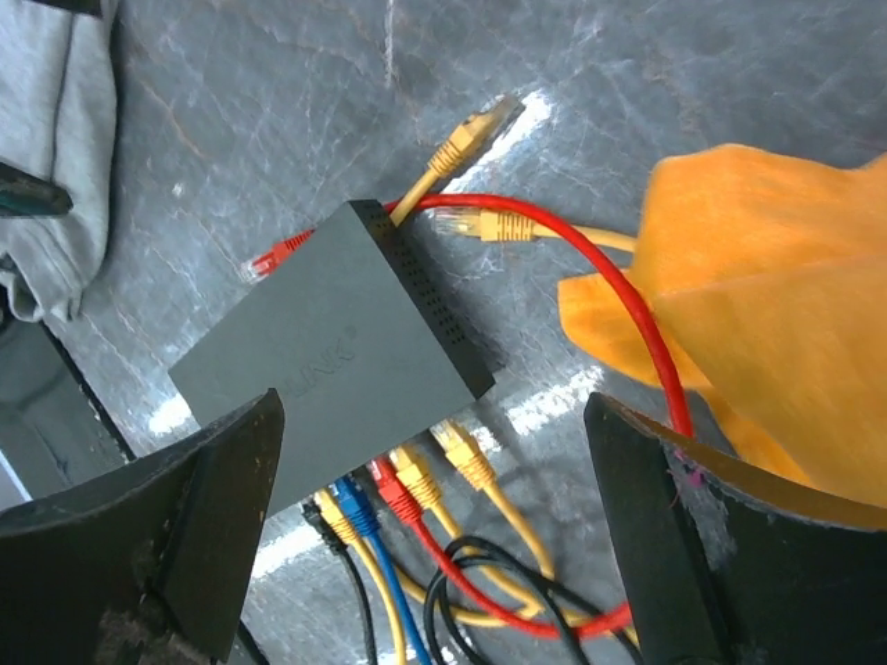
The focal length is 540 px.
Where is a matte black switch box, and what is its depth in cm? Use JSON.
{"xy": [349, 331], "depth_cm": 24.2}
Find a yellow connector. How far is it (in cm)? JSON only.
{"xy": [466, 139], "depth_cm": 22.4}
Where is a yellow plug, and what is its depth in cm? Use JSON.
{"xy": [330, 513], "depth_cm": 28.4}
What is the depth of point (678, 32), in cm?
20.0
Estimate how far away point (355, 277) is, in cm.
23.4
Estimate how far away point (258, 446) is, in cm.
12.9
